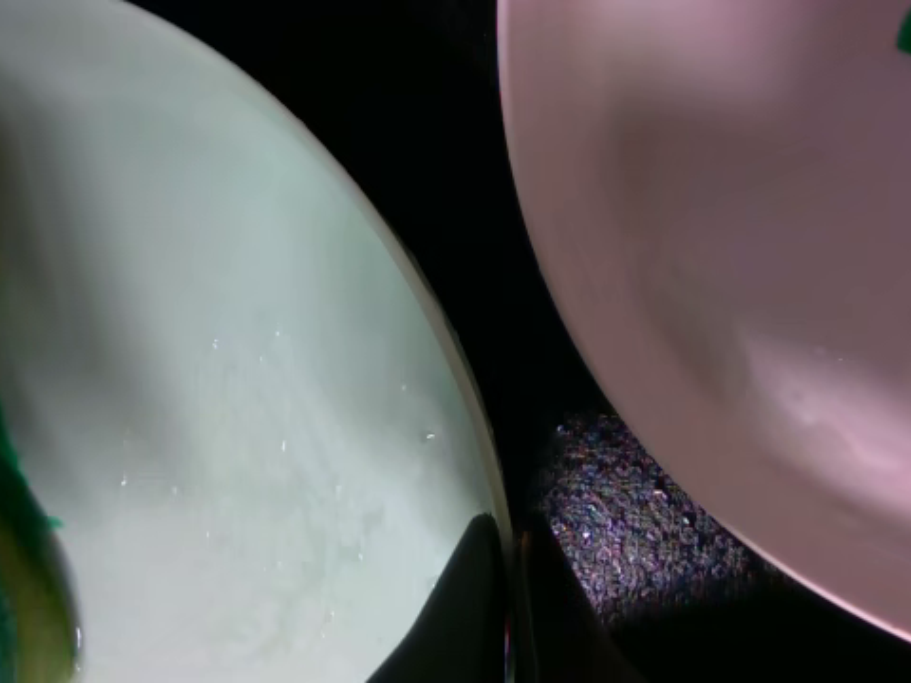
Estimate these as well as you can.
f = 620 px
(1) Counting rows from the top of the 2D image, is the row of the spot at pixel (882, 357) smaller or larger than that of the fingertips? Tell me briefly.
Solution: The row number is smaller for the spot at pixel (882, 357).
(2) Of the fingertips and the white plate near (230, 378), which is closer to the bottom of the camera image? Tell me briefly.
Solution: The fingertips are nearer the bottom of the camera image than the white plate near (230, 378).
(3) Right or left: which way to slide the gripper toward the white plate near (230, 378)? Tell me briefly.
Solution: The white plate near (230, 378) lies to the gripper's left.
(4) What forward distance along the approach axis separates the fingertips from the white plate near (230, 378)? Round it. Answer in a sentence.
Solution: The axial distance from the jaws to the white plate near (230, 378) is 0.03 m.
